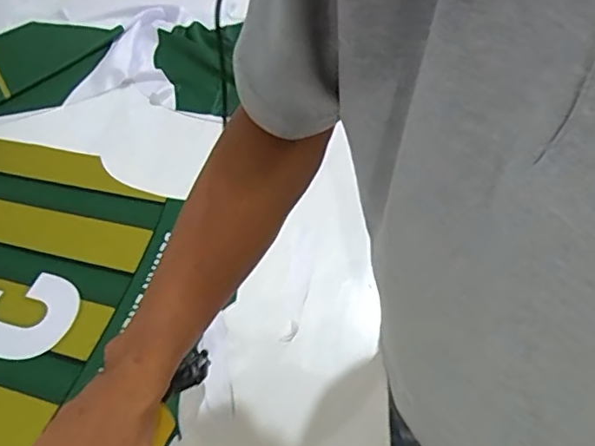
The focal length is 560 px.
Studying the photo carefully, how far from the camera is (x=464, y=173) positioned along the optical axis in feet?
0.981

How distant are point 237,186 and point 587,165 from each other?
9.59 inches

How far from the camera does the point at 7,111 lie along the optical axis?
2.908 ft

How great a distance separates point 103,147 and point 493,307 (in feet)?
2.159

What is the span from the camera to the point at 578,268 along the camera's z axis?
0.261 meters

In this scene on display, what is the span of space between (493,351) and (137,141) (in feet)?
2.139

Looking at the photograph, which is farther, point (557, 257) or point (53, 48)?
point (53, 48)

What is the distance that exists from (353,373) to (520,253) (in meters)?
0.315

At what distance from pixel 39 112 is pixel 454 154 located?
0.792 m

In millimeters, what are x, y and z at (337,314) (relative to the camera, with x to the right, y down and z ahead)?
(40, 99, 611)

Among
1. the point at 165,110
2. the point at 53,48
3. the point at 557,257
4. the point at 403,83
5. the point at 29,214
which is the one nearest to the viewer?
the point at 557,257

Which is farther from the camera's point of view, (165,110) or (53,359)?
(165,110)

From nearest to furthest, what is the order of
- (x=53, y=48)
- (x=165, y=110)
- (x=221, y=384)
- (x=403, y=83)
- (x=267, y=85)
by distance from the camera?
(x=403, y=83) → (x=267, y=85) → (x=221, y=384) → (x=165, y=110) → (x=53, y=48)

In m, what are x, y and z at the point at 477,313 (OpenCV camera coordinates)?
(0.097, 0.050, 0.325)

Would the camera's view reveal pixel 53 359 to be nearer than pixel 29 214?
Yes

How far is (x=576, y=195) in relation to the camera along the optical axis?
0.250 meters

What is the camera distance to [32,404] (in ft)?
1.730

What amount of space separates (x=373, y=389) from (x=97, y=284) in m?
0.330

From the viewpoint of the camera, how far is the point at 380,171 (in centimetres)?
43.0

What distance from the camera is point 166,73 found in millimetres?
956

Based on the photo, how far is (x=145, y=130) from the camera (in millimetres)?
854

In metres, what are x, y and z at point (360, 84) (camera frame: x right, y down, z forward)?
(0.038, -0.087, 0.363)

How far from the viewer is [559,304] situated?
0.903 feet
